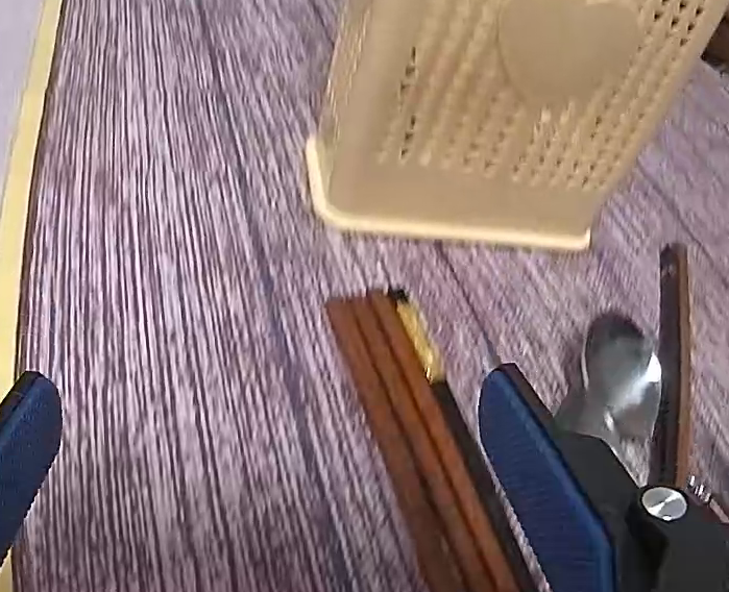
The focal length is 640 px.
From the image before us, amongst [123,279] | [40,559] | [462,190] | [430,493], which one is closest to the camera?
[40,559]

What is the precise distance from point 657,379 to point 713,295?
0.351 feet

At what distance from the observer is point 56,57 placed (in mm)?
277

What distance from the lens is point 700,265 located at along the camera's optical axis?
0.305 meters

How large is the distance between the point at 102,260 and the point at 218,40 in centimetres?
17.5

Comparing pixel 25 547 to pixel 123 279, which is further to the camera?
pixel 123 279

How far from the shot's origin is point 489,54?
19.7 centimetres

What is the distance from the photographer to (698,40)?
202 mm

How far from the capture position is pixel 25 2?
30.6 centimetres

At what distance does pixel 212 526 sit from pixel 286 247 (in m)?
0.111

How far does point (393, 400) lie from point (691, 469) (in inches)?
4.82

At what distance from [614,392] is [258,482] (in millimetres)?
122

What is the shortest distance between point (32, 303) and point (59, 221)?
1.54 inches

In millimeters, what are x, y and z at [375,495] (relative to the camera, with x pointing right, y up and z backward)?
(4, -58, -179)

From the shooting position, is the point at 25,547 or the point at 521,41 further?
the point at 521,41

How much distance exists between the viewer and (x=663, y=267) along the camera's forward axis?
292 millimetres

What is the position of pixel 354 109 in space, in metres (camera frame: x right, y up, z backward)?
(-0.003, 0.064, -0.216)

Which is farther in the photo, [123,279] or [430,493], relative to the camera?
[123,279]

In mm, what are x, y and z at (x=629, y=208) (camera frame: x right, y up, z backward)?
(143, 42, -320)

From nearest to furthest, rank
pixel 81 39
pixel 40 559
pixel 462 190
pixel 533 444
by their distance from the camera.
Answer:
pixel 533 444 → pixel 40 559 → pixel 462 190 → pixel 81 39

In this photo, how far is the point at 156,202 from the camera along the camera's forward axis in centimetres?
23.0

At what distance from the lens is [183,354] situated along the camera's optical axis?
192mm

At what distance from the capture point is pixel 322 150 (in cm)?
25.6
